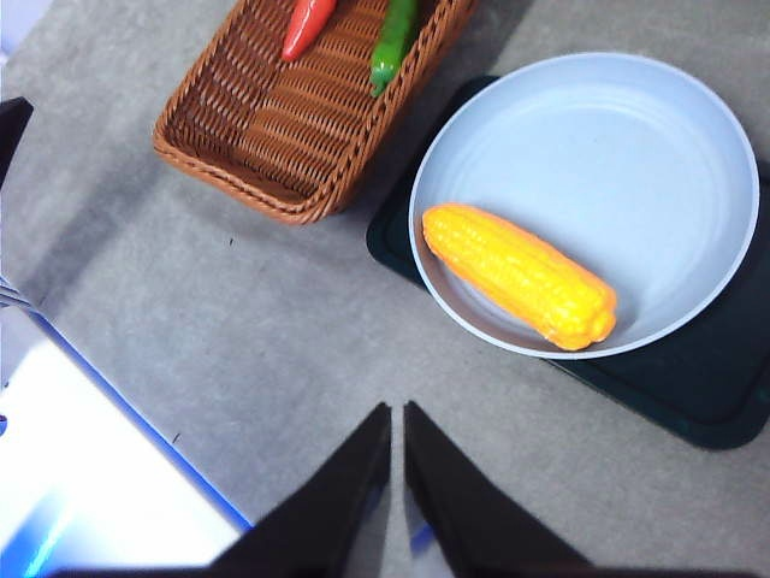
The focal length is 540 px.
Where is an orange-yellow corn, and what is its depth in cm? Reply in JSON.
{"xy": [517, 272], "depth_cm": 30.6}
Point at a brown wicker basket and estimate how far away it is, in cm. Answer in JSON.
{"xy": [259, 181], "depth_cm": 41.7}
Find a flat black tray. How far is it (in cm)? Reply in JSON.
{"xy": [674, 390], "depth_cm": 29.6}
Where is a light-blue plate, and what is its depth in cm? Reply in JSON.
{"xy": [626, 145], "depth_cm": 35.2}
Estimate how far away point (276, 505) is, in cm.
36.2
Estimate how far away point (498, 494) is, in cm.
8.1
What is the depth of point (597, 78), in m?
0.360
